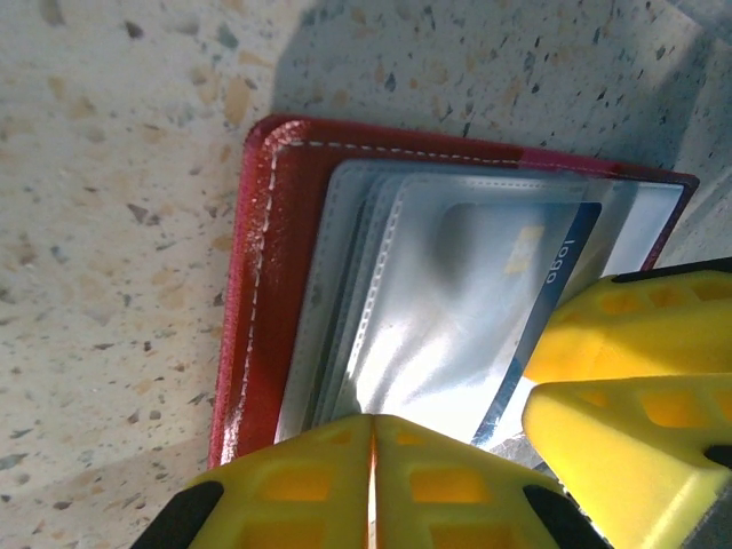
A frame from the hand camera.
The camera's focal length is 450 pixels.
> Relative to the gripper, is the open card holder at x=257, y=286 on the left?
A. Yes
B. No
A. Yes
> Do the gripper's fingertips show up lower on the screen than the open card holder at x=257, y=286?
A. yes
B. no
A. yes
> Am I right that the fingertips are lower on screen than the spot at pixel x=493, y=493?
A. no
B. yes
A. no
